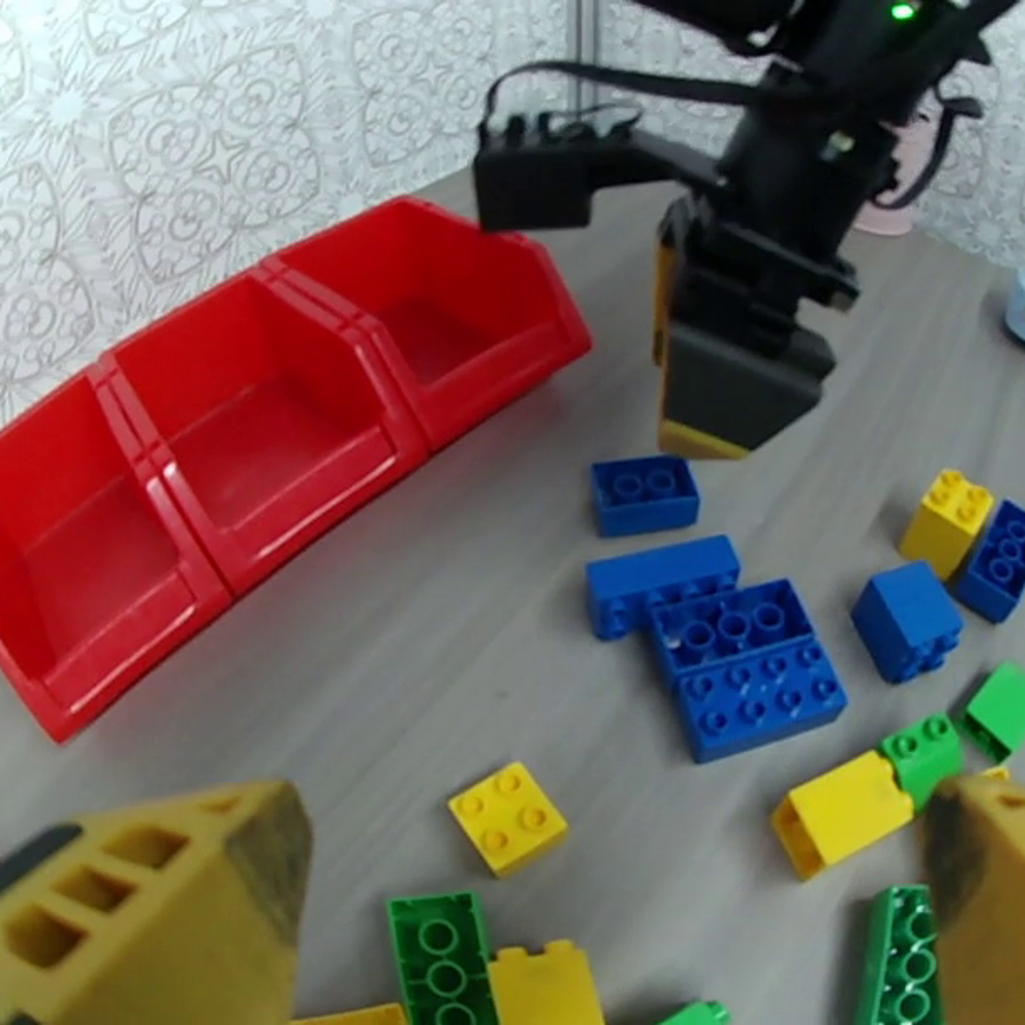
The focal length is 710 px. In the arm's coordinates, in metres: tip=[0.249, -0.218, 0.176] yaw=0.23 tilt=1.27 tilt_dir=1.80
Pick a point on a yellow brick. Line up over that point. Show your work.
Yellow brick: at (504, 813)
Going straight down, the gripper lands at: (602, 964)
Error right in the picture ≈ -0.035 m
Error up in the picture ≈ 0.054 m
Picture right, in the arm's axes = (cos(yaw), sin(yaw)) = (cos(0.23), sin(0.23)) = (0.974, 0.228)
Picture up, in the arm's axes = (-sin(yaw), cos(yaw)) = (-0.228, 0.974)
Move = error right × picture right + error up × picture up = -0.035 × (0.974, 0.228) + 0.054 × (-0.228, 0.974) = (-0.046, 0.045) m
Target = tip + move = (0.249, -0.218) + (-0.046, 0.045) = (0.203, -0.173) m
Length of the move = √((-0.046)² + 0.045²) = 0.064 m
Lined up before the move (within 0.02 m)? 0.064 ≥ 0.02, so no
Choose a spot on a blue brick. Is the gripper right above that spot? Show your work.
Blue brick: at (907, 621)
Going straight down, the gripper lands at: (602, 964)
Error right in the picture ≈ 0.129 m
Error up in the picture ≈ 0.124 m
Picture right, in the arm's axes = (cos(yaw), sin(yaw)) = (cos(0.23), sin(0.23)) = (0.974, 0.228)
Picture up, in the arm's axes = (-sin(yaw), cos(yaw)) = (-0.228, 0.974)
Move = error right × picture right + error up × picture up = 0.129 × (0.974, 0.228) + 0.124 × (-0.228, 0.974) = (0.097, 0.150) m
Target = tip + move = (0.249, -0.218) + (0.097, 0.150) = (0.346, -0.068) m
Length of the move = √(0.097² + 0.150²) = 0.179 m
Lined up (within 0.02 m)? 0.179 ≥ 0.02, so no
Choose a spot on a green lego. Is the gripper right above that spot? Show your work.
Green lego: at (1010, 702)
Going straight down, the gripper lands at: (602, 964)
Error right in the picture ≈ 0.180 m
Error up in the picture ≈ 0.088 m
Picture right, in the arm's axes = (cos(yaw), sin(yaw)) = (cos(0.23), sin(0.23)) = (0.974, 0.228)
Picture up, in the arm's axes = (-sin(yaw), cos(yaw)) = (-0.228, 0.974)
Move = error right × picture right + error up × picture up = 0.180 × (0.974, 0.228) + 0.088 × (-0.228, 0.974) = (0.155, 0.127) m
Target = tip + move = (0.249, -0.218) + (0.155, 0.127) = (0.404, -0.091) m
Length of the move = √(0.155² + 0.127²) = 0.200 m
Lined up (within 0.02 m)? 0.200 ≥ 0.02, so no
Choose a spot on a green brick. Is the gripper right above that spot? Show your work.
Green brick: at (921, 752)
Going straight down, the gripper lands at: (602, 964)
Error right in the picture ≈ 0.121 m
Error up in the picture ≈ 0.066 m
Picture right, in the arm's axes = (cos(yaw), sin(yaw)) = (cos(0.23), sin(0.23)) = (0.974, 0.228)
Picture up, in the arm's axes = (-sin(yaw), cos(yaw)) = (-0.228, 0.974)
Move = error right × picture right + error up × picture up = 0.121 × (0.974, 0.228) + 0.066 × (-0.228, 0.974) = (0.103, 0.092) m
Target = tip + move = (0.249, -0.218) + (0.103, 0.092) = (0.352, -0.126) m
Length of the move = √(0.103² + 0.092²) = 0.138 m
Lined up (within 0.02 m)? 0.138 ≥ 0.02, so no
